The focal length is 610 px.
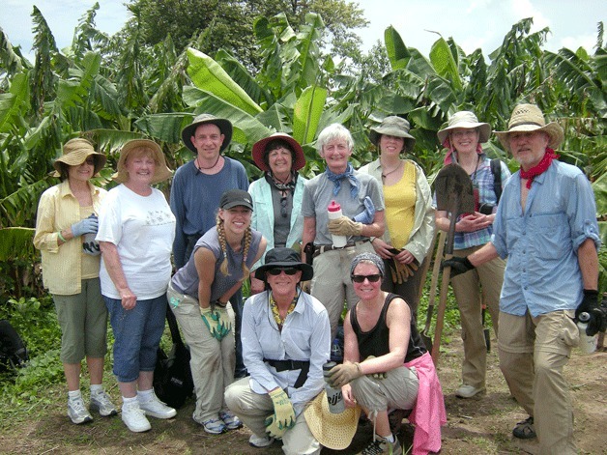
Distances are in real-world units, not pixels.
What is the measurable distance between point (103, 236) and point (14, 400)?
1.85 metres

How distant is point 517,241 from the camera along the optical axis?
3.62m

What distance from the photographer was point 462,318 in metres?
4.71

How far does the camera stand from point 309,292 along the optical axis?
4434 millimetres

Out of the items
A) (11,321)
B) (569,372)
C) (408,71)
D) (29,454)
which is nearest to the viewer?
(29,454)

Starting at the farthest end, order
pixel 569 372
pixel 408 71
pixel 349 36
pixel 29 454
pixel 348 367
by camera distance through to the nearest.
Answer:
pixel 349 36
pixel 408 71
pixel 569 372
pixel 29 454
pixel 348 367

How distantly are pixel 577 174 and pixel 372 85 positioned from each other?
5282mm

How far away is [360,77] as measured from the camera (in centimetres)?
821

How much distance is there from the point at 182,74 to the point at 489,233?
19.3ft

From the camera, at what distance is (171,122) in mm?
7918

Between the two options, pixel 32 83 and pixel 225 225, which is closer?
pixel 225 225

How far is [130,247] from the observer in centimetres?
419

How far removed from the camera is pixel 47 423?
454 cm

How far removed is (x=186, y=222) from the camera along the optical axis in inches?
183

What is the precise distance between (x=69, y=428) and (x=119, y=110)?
4.54 m

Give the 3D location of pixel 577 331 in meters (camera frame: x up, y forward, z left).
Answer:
(-0.57, 3.32, -1.50)

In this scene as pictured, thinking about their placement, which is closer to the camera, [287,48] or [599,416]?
[599,416]

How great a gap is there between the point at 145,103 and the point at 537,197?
21.3ft

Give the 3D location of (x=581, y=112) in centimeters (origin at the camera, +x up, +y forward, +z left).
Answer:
(163, 862, -394)

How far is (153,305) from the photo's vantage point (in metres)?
4.36

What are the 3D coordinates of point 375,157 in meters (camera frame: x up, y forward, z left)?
(1.07, 9.35, -1.11)

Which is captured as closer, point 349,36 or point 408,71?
point 408,71

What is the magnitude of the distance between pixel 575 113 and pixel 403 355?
21.9 feet
